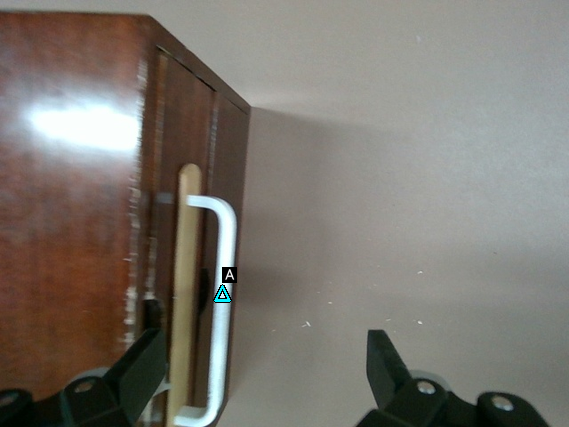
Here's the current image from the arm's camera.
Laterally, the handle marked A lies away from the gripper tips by 3.3 cm left.
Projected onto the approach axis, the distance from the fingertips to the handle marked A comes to 6.5 cm.
